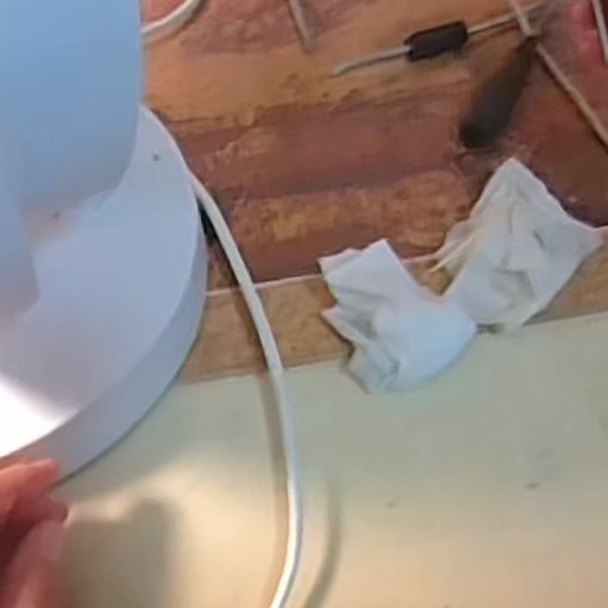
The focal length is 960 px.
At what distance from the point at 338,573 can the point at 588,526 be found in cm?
9.6

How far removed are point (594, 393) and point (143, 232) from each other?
19.3cm

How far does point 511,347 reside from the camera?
39.2 cm

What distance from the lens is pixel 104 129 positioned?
25.1 cm

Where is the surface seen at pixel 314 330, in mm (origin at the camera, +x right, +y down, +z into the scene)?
(5, 11, 401)

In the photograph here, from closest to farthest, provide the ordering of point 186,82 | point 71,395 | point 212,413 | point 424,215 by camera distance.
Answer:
1. point 71,395
2. point 212,413
3. point 424,215
4. point 186,82

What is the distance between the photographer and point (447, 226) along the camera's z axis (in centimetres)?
43.2

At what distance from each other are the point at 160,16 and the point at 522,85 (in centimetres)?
19.2

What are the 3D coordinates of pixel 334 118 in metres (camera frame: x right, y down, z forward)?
(0.015, -0.090, 0.466)

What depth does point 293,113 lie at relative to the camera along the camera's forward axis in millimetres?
469

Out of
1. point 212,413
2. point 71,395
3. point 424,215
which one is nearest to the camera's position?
point 71,395

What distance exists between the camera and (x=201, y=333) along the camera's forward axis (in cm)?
39.9

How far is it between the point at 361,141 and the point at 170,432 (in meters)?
0.170

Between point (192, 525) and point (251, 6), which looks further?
point (251, 6)

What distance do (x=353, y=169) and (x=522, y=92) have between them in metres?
0.101

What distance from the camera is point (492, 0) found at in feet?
1.677

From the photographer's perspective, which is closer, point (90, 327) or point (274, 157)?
point (90, 327)

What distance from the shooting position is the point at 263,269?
0.423 meters

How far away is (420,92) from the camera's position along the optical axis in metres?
0.475

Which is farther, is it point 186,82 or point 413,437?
point 186,82

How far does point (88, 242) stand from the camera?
38.2 centimetres

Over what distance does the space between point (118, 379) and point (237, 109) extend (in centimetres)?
17.7

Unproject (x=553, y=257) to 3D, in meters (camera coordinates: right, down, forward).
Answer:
(0.105, -0.020, 0.404)
